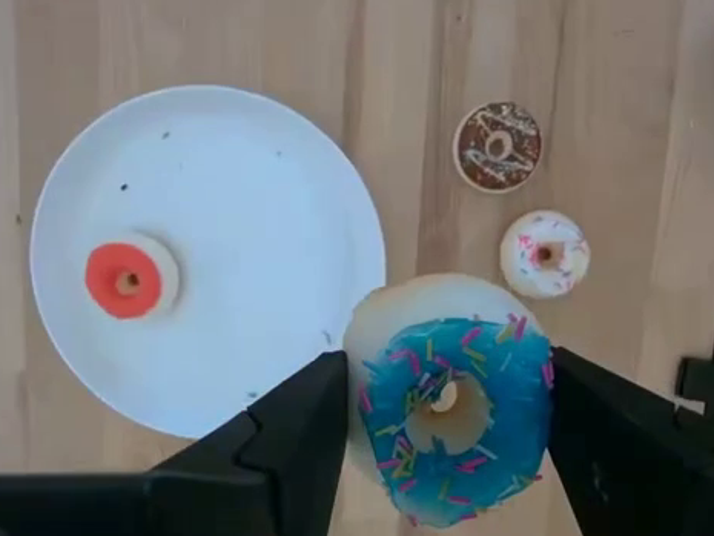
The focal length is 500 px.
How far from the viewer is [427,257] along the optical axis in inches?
11.36

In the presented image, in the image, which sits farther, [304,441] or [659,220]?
[659,220]

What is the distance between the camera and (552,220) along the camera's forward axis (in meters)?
0.266

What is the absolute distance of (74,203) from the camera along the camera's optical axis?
0.938ft

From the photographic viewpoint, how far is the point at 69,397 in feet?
1.020

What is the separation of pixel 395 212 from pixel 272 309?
0.091 meters

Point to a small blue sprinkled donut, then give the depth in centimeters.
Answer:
(453,407), 10.0 centimeters

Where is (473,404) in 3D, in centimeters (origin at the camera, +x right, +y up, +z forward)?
(2.3, -2.7, 9.7)

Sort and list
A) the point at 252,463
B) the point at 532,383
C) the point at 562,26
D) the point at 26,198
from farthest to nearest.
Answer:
the point at 26,198 > the point at 562,26 > the point at 532,383 > the point at 252,463

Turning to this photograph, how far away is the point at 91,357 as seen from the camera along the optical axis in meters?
0.291

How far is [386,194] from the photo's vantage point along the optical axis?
28.6 centimetres

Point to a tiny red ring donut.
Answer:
(129, 280)

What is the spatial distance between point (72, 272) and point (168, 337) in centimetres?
6.3

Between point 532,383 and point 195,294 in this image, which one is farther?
point 195,294

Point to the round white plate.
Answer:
(252, 240)

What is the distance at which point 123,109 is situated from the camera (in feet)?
0.889

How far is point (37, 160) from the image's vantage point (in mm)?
295

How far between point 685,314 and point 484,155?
0.518 ft

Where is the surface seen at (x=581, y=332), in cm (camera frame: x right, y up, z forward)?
(13.5, -3.9, 28.9)

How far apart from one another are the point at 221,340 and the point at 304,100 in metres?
0.146
